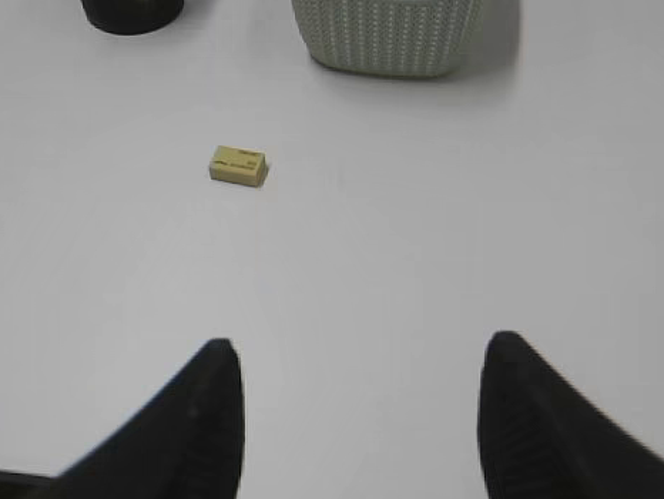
nearer of point column 215, row 60 and point column 371, row 348: Point column 371, row 348
point column 593, row 34 camera range: 0.53 meters
point column 621, row 228 z distance from camera: 0.42 meters
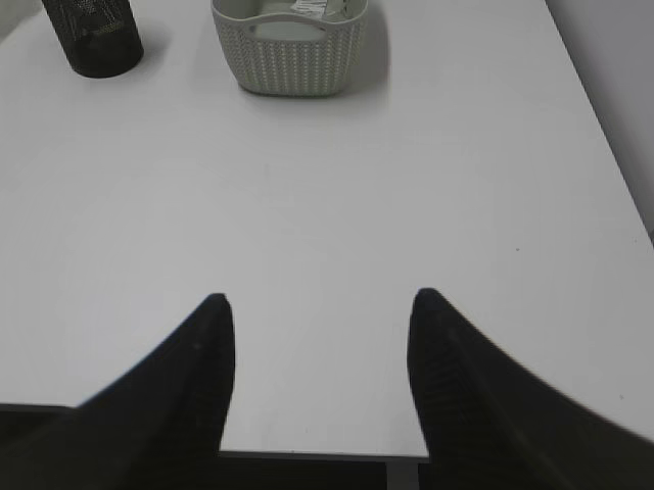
nearer of point column 162, row 168 and point column 489, row 468: Point column 489, row 468
point column 542, row 283 camera range: 0.38 meters
point column 341, row 113 z distance from camera: 0.49 meters
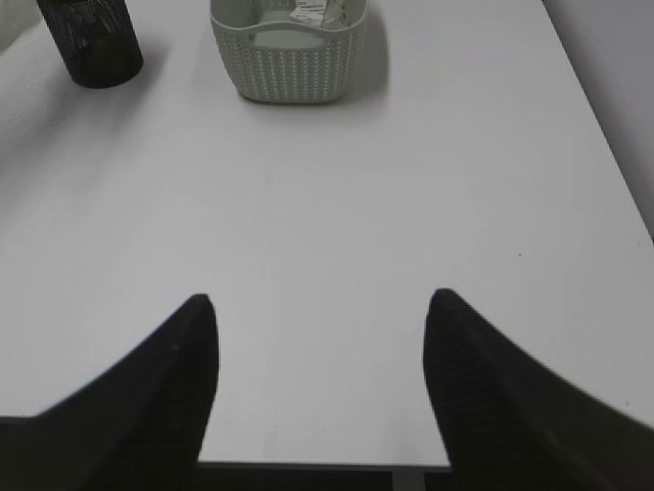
nearer of point column 603, row 231 and point column 582, row 92: Point column 603, row 231
point column 581, row 59 camera range: 0.55 meters
point column 444, row 115 z distance from camera: 0.50 meters
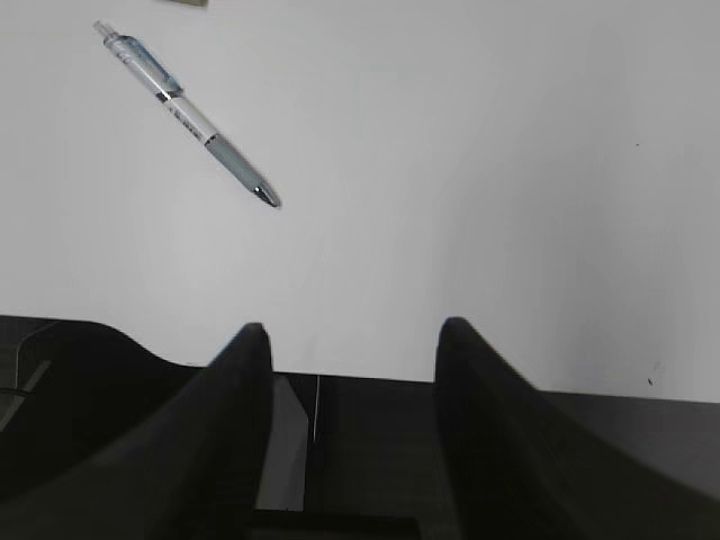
nearer of point column 446, row 262 and point column 448, row 412: Point column 448, row 412
point column 602, row 348 camera range: 0.35 meters
point column 357, row 321 z distance from camera: 0.35 meters
